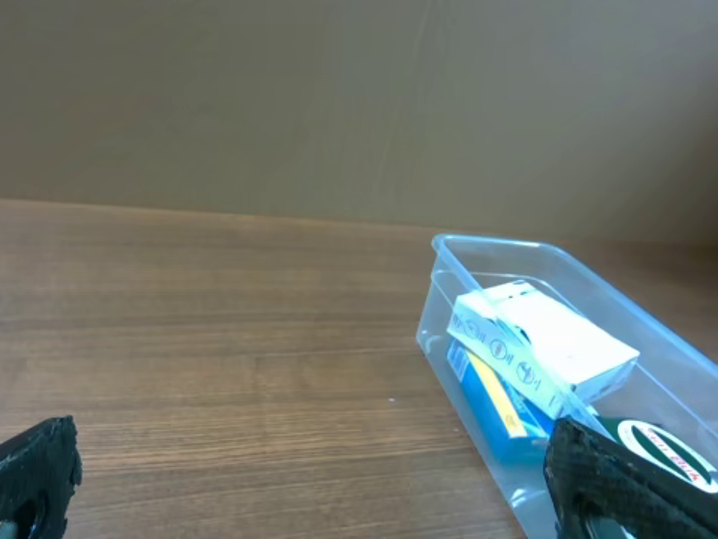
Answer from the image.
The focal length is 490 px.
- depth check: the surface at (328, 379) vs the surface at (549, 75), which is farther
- the surface at (549, 75)
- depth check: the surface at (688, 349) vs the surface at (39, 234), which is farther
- the surface at (39, 234)
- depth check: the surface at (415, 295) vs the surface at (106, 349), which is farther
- the surface at (415, 295)
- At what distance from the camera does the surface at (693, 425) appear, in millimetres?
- 329 mm
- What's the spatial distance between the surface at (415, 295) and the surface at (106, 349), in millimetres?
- 302 mm
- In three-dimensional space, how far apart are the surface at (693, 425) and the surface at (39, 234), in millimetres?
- 573 mm
